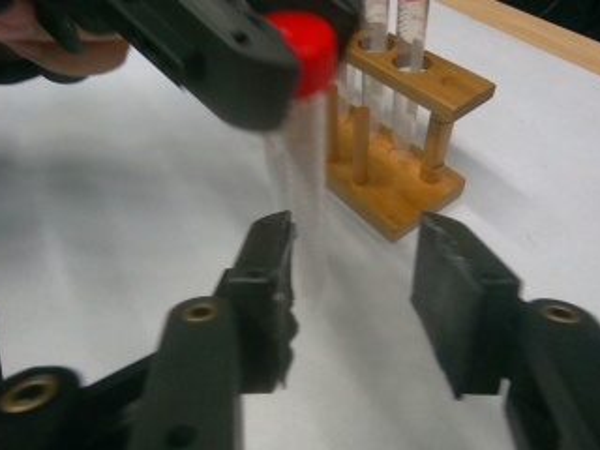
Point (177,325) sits 6.7 centimeters from the camera.
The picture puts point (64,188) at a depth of 31.1 centimeters.
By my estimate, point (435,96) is 21.1 centimeters from the camera.
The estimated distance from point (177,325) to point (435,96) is 19.0 centimeters.
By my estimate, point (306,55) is 8.6 centimeters from the camera.
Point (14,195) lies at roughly 30.8 centimeters from the camera.
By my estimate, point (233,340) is 6.4 centimeters from the camera.
